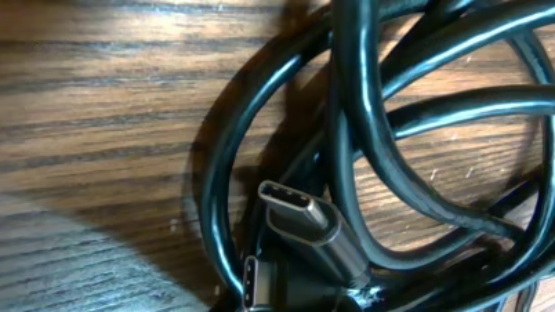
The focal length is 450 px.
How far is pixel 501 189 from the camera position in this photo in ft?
0.394

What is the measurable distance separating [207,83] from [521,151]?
88mm

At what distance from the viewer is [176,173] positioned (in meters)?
0.069

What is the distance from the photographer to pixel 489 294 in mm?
126

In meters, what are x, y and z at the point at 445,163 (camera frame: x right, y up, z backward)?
(0.038, -0.002, -0.100)

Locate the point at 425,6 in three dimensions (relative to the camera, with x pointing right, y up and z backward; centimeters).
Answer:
(2.3, 2.3, -6.7)

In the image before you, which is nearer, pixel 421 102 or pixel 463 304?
pixel 421 102

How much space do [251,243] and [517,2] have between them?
5.9cm

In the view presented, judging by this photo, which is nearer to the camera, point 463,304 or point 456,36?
point 456,36

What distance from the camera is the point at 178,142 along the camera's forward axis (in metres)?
0.066

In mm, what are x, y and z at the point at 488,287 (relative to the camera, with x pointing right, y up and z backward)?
(60, -38, -126)

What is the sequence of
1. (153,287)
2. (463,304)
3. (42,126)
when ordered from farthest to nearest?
(463,304), (153,287), (42,126)

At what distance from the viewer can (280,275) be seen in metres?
0.081

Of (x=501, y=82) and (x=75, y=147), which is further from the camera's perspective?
(x=501, y=82)

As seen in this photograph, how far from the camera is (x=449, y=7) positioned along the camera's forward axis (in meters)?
0.067

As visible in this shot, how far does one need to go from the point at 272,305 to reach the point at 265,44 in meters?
0.046

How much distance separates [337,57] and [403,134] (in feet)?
0.075

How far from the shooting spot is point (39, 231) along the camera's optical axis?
0.065 meters

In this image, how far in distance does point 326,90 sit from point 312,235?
0.078 ft

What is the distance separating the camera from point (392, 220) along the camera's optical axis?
10.4cm

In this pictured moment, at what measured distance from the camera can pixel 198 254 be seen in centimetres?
8.2

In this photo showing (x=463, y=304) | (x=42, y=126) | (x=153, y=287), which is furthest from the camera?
(x=463, y=304)
